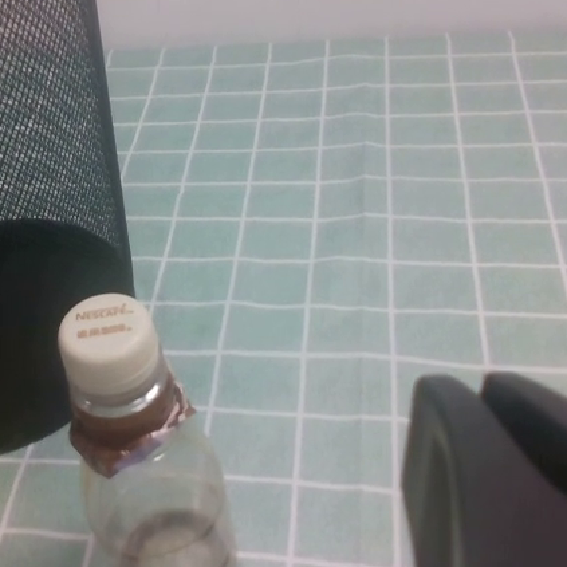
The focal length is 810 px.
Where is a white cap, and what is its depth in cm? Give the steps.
Pixel: (107, 333)
Edge pixels: (62, 359), (154, 331)
Size in the image = sqrt((154 - 62)**2 + (359 - 331)**2) = 96 px
Physical size ~ 3.7 cm
Distance = focal length * physical size / size in the image = 810 * 3.7 / 96 = 31.2 cm
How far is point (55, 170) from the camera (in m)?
0.396
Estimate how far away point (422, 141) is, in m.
0.645
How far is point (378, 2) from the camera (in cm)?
73.6
